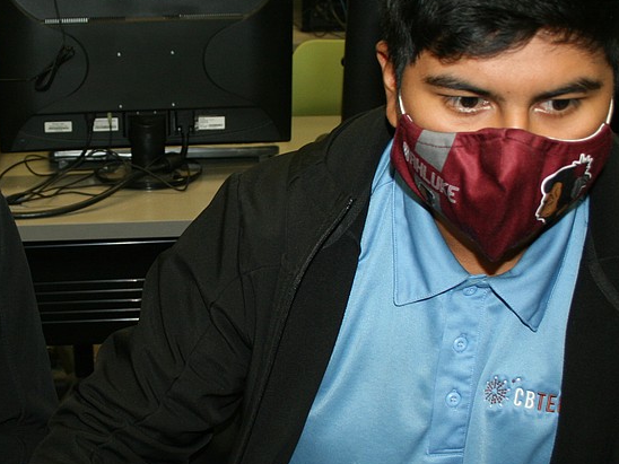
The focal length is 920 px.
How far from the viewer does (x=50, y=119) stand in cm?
210

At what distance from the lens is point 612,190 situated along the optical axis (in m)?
1.08

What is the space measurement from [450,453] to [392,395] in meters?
0.09

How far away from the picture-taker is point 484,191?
39.4 inches

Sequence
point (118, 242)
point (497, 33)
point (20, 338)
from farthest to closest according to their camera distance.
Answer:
point (118, 242) > point (20, 338) > point (497, 33)

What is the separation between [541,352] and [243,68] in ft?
4.12

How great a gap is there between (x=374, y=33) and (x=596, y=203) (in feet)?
3.79

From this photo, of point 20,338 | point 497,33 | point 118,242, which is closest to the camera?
point 497,33

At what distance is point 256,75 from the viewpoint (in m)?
2.16

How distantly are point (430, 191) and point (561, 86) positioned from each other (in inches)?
6.7

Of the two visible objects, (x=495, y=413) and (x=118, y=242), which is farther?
(x=118, y=242)

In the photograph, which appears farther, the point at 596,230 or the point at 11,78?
the point at 11,78

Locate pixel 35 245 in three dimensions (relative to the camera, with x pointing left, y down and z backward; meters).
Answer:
(0.60, 0.03, -1.96)

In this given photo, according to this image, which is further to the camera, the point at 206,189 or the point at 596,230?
the point at 206,189

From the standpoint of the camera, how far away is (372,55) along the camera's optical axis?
215cm

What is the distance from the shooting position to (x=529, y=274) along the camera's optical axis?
3.57ft

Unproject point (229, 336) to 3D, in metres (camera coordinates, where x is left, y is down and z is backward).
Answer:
(0.09, 0.12, -1.07)

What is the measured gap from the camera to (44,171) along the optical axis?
2248 mm

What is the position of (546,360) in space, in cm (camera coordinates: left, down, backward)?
(-26, 14, -107)

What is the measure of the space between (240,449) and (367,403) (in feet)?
0.51

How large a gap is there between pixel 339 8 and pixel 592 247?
3.09 metres

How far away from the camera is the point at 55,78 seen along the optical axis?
2.04m

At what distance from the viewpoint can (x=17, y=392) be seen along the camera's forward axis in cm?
123
